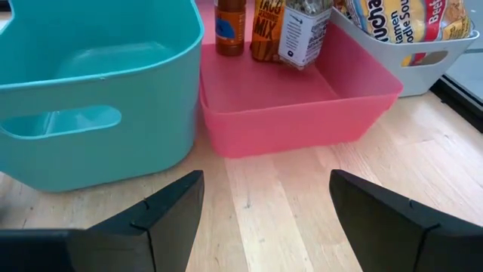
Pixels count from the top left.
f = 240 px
(1) Is the small bottle at pixel (232, 49) within a radius of 49 cm around the gripper fingertips?
Solution: yes
(2) What's the approach distance from the fingertips to the pink tray at pixel (279, 109) (cm)? Round it.
Solution: Looks like 9 cm.
(3) How far left/right must the TCP travel to sit in line with the pink tray at pixel (279, 109) (cm)? Round it.
Solution: From here, 2 cm to the right.
